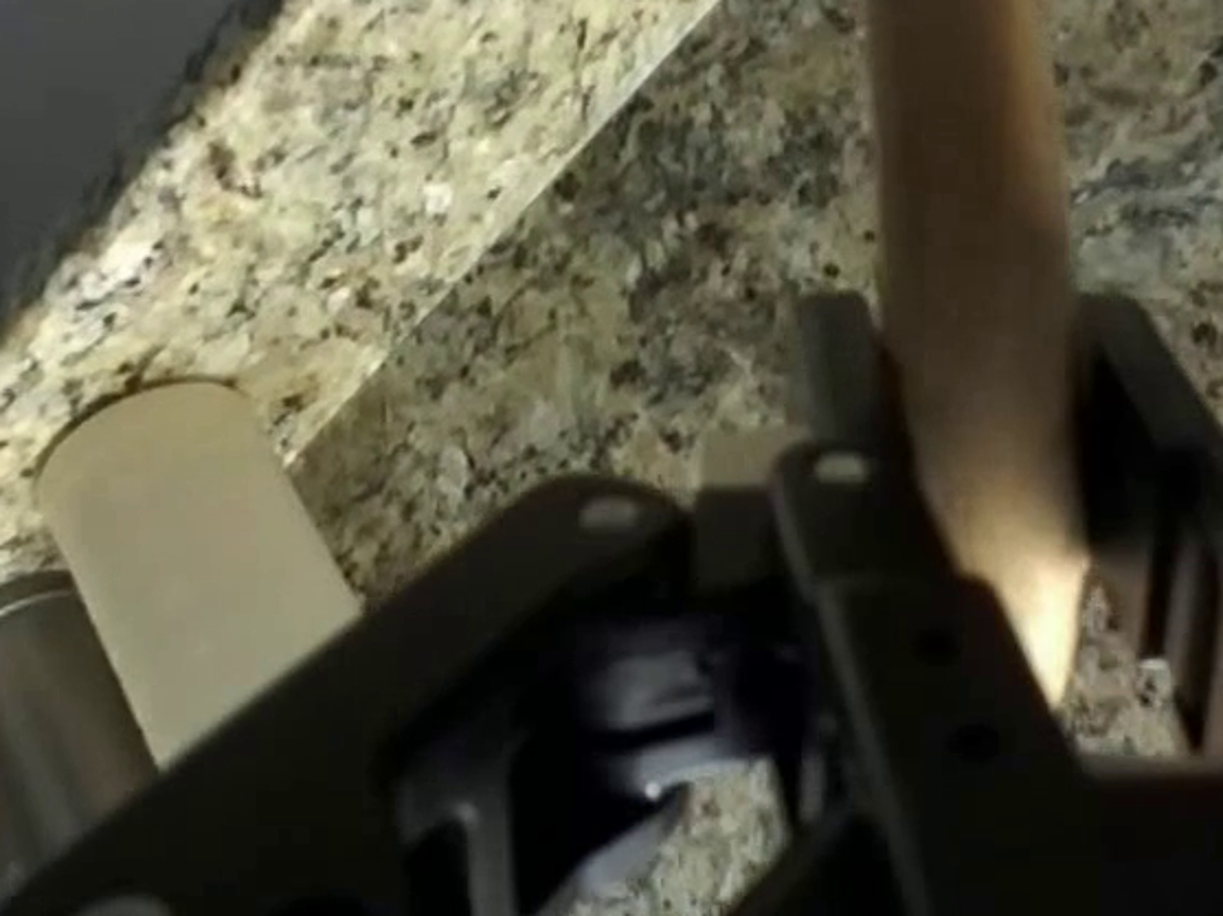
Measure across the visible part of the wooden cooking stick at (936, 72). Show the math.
True span ≈ 1.7 cm
Edge pixels: (870, 81), (1049, 57)
Span in the image = √((1049 − 870)² + (81 − 57)²) = 181 px
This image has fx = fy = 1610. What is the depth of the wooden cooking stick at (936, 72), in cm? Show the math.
Depth = focal length × true span ÷ span in the image = 1610 × 1.7 ÷ 181 = 15.1 cm
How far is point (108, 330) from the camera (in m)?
0.41
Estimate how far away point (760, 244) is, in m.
0.44
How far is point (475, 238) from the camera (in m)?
0.47
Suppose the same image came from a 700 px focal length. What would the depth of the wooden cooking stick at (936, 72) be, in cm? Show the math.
Depth = focal length × true span ÷ span in the image = 700 × 1.7 ÷ 181 = 6.6 cm
